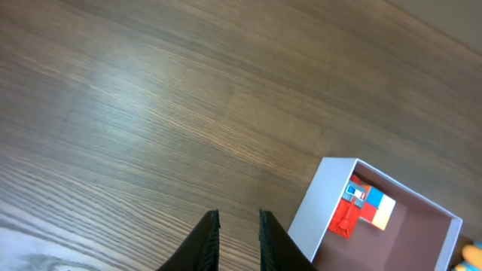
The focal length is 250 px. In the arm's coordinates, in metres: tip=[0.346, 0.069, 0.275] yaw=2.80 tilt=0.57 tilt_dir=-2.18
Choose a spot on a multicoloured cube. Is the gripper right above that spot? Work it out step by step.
Multicoloured cube: pixel (379, 205)
Spot straight below the gripper: (209, 175)
Gap right in the picture: about 0.253 m
Gap up in the picture: about -0.044 m
Picture right, in the arm's axes = (cos(yaw), sin(yaw)) = (cos(2.80), sin(2.80)) = (-0.942, 0.335)
Picture up, in the arm's axes = (-sin(yaw), cos(yaw)) = (-0.335, -0.942)
Move = gap right * picture right + gap up * picture up = 0.253 * (-0.942, 0.335) + (-0.044) * (-0.335, -0.942) = (-0.224, 0.126) m
New position = tip + move = (0.346, 0.069) + (-0.224, 0.126) = (0.122, 0.195) m
Distance to move = sqrt((-0.224)^2 + 0.126^2) = 0.257 m
Lined up (within 0.02 m)? 0.257 >= 0.02, so no
